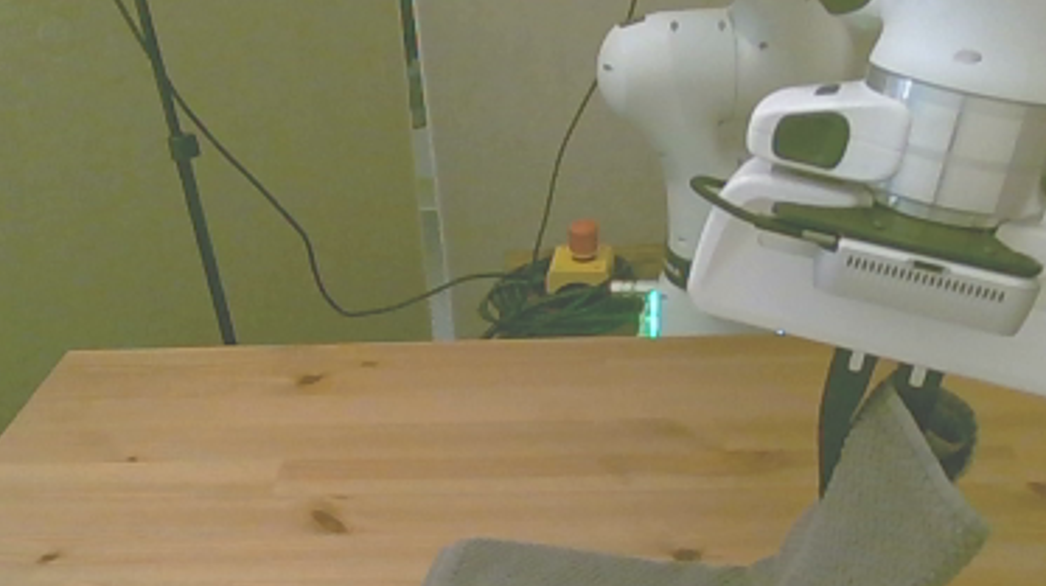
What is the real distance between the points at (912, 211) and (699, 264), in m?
0.098
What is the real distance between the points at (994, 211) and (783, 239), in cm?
9.2
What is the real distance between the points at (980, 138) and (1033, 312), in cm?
8.9
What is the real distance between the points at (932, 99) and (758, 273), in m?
0.110
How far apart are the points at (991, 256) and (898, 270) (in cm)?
3.9
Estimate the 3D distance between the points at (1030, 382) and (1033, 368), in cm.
0.7
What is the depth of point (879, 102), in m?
0.455
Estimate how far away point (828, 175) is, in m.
0.468
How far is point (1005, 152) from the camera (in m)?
0.438
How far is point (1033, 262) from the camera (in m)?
0.473
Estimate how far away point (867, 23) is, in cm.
51.4
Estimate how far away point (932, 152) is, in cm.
44.3
